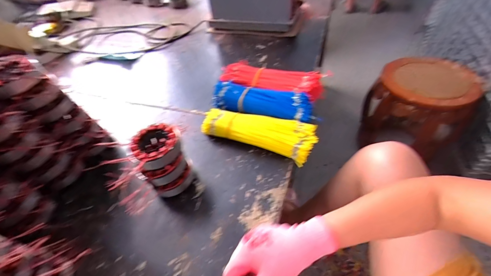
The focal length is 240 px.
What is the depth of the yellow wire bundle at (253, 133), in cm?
53.3
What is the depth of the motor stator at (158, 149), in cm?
43.6
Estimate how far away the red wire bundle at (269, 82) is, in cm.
62.4
